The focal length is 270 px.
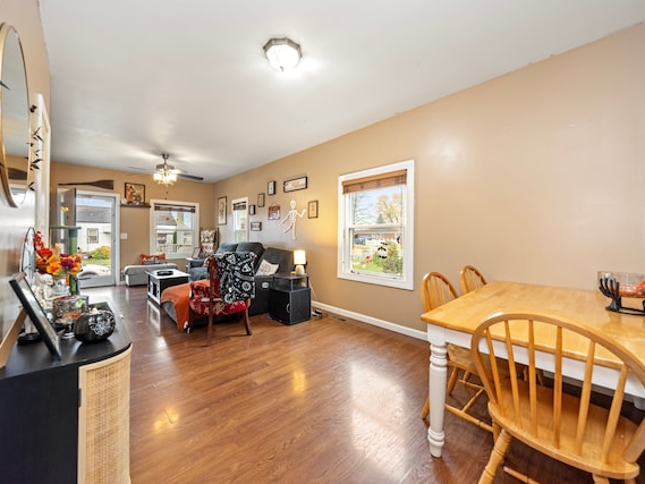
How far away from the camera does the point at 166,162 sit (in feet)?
16.1

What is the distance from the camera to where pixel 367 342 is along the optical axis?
2.98 metres

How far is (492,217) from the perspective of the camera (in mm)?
2582

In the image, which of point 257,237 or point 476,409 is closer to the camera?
point 476,409

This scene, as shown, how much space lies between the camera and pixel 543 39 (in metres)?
2.07

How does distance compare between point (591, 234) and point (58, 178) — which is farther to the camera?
point (58, 178)

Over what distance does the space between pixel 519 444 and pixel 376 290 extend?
2.03 meters

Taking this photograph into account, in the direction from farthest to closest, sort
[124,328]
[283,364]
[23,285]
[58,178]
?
1. [58,178]
2. [283,364]
3. [124,328]
4. [23,285]

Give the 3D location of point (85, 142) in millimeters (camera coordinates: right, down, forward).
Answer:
(-3733, -1567, 4126)

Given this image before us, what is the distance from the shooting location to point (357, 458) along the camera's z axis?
1459 mm

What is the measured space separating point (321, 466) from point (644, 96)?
3.14 m

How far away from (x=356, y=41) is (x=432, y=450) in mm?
2699

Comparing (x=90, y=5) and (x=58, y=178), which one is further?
(x=58, y=178)

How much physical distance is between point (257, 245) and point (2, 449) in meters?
4.29

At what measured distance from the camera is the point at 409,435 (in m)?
1.63

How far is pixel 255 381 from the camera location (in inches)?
85.0

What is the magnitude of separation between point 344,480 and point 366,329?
2.12 meters

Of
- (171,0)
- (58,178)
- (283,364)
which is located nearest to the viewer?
(171,0)

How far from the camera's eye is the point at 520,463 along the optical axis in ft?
4.77

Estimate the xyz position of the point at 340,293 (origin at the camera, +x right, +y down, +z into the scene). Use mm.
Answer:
(250, 736, 3924)

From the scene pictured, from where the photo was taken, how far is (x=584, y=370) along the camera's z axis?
1.03m

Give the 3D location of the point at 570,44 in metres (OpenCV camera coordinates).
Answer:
(1.88, -1.50, 2.14)

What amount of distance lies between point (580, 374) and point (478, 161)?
2.10 meters
